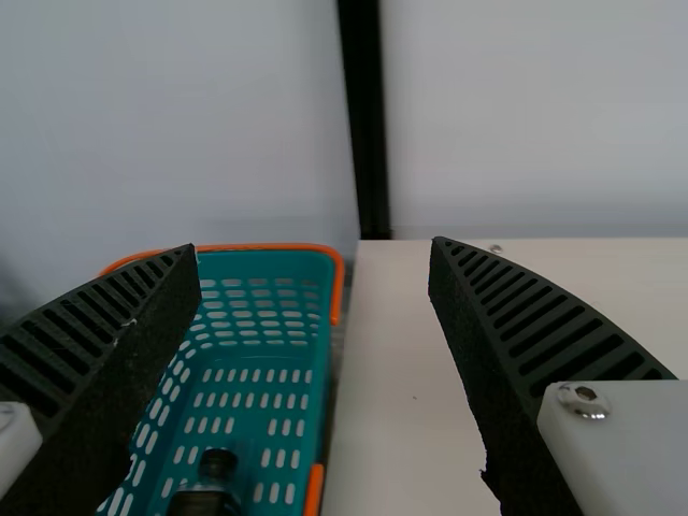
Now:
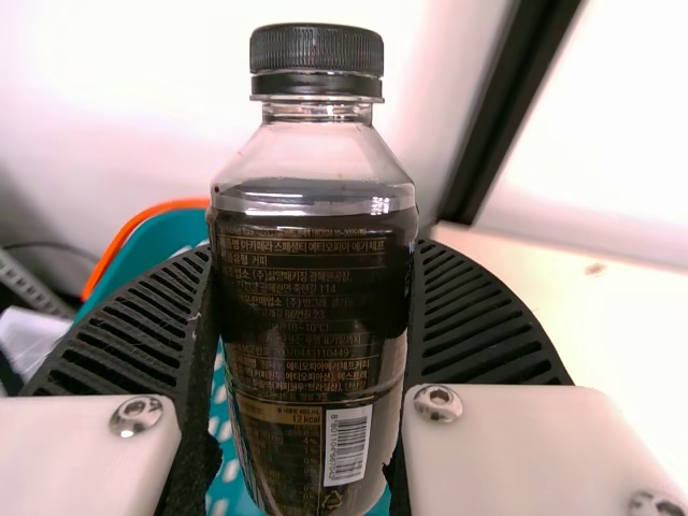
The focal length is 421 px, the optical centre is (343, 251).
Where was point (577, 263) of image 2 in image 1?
hidden
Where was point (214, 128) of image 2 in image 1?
[166, 215]
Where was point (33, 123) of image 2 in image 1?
[30, 245]
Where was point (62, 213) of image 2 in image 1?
hidden
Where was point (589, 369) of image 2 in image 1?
hidden
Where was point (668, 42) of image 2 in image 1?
[451, 75]
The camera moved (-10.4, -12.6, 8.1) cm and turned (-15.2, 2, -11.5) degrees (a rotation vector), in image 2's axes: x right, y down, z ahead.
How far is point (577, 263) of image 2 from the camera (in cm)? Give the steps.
Same point in image 1: hidden, so can't triangulate
Depth by eye ≈ 45.8 cm
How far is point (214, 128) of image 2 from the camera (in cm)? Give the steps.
Same point in image 1: (166, 215)
Lens distortion: small
With the camera's turn undone = (166, 215) rotated by (15.2, -2, 11.5) degrees = (158, 56)
Parallax in y = 56 - 128 = -72 px
Pixels from centre = 56 - 251 = -195 px
Depth = (focal length · move down - pixels from centre · move ahead) / parallax = (421 · (-12.6) - (-195) · 8.1) / (-72) = (-5304.6 - (-1579.5)) / (-72) = -3725.1 / (-72) = 51.7 cm
